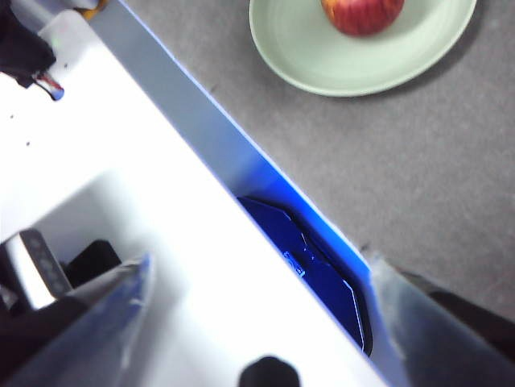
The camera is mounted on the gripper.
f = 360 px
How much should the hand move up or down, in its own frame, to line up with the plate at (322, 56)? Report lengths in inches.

2.6 inches up

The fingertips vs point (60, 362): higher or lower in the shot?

Higher

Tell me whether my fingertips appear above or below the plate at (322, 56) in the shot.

Below

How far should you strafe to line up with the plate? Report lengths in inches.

2.2 inches right

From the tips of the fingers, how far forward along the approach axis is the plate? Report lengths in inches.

About 10.2 inches

